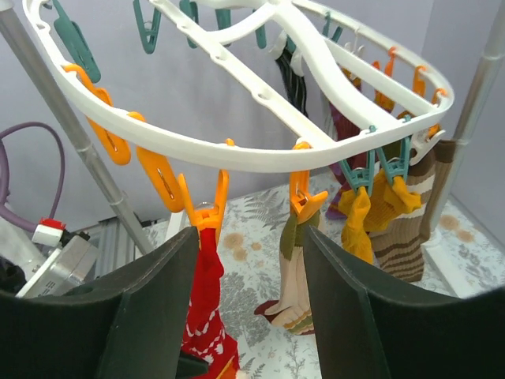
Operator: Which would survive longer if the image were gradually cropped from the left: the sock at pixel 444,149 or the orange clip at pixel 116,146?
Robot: The sock
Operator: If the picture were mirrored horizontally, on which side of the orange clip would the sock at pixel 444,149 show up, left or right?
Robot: Left
